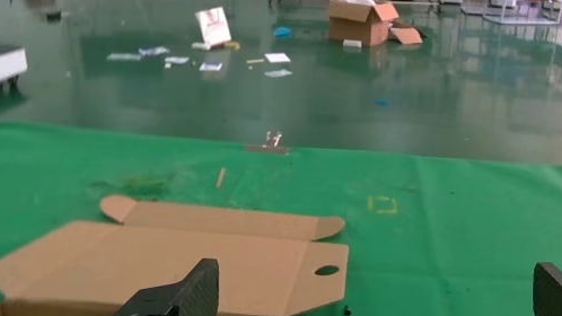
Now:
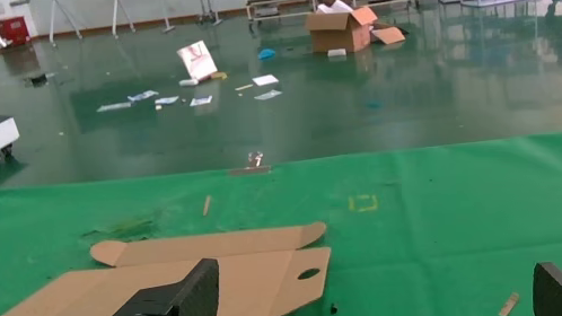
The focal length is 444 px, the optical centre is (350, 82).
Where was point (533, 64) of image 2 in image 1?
[543, 90]
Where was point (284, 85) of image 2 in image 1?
[295, 66]
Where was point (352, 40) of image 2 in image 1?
[370, 33]
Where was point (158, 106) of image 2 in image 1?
[167, 64]
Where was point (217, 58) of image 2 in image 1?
[231, 27]
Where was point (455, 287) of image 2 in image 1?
[475, 311]
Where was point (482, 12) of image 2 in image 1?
[501, 30]
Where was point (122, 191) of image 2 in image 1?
[135, 146]
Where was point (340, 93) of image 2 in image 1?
[349, 84]
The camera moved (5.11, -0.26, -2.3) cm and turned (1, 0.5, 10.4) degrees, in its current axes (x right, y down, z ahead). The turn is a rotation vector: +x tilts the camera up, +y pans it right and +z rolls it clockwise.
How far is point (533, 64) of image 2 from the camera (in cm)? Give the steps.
Match in image 1: (543, 90)
Lens distortion: small
Corrected for the turn = (543, 90) rotated by (-1, -0.5, -10.4) degrees = (537, 63)
Disparity in x = 537 − 533 = 4 px, too small to triangulate
Estimated depth ≈ 379.5 cm
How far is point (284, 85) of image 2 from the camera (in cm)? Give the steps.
Match in image 1: (295, 66)
Lens distortion: small
Corrected for the turn = (295, 66) rotated by (-1, -0.5, -10.4) degrees = (290, 84)
Disparity in x = 290 − 284 = 6 px, too small to triangulate
Estimated depth ≈ 392.2 cm
